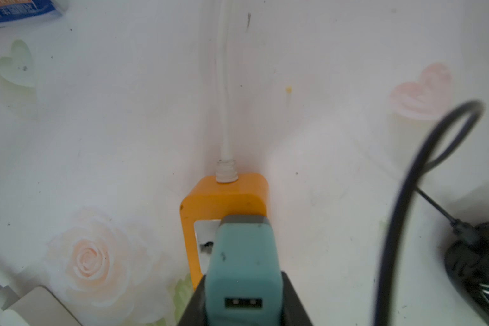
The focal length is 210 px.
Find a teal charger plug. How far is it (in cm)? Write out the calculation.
Position in the image: (243, 279)
Edges: (205, 278), (282, 278)
Apparent size = 282 - 205 = 77 px
Real size ~ 2.6 cm
Distance from the camera = focal length * real size / apparent size = 210 * 2.6 / 77 = 7.1 cm
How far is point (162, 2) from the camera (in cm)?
15.0
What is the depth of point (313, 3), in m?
0.140
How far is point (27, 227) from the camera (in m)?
0.191
